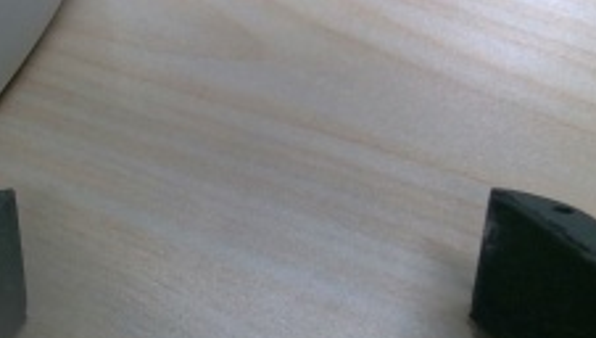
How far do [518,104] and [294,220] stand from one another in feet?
0.229

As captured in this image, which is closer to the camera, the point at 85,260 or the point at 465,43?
the point at 85,260

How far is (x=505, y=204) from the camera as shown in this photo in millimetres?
99

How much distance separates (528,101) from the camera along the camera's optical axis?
165 millimetres

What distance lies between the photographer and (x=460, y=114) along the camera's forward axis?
0.526 feet

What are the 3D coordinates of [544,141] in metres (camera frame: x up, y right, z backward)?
(0.007, 0.062, -0.159)

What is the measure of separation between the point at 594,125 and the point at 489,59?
0.031 m

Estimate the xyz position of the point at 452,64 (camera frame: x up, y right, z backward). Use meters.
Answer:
(0.029, 0.041, -0.168)

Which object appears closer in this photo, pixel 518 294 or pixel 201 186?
pixel 518 294

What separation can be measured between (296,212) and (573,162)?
0.071m

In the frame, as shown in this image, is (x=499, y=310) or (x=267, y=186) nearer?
(x=499, y=310)

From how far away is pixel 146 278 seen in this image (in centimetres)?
12.9

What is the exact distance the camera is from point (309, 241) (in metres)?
0.137

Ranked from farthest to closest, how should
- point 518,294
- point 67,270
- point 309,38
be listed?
1. point 309,38
2. point 67,270
3. point 518,294

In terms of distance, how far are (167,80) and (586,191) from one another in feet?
0.361

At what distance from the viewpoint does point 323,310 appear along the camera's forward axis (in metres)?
0.130

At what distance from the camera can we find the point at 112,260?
0.428ft

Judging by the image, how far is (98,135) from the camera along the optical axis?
5.79 inches

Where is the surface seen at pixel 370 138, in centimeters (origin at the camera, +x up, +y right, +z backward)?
(0.8, 1.8, -15.4)

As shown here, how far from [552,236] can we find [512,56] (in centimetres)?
9.5

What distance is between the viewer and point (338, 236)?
0.456 feet

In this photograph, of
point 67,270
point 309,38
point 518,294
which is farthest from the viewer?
point 309,38

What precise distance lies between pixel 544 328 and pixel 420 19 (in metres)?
0.108
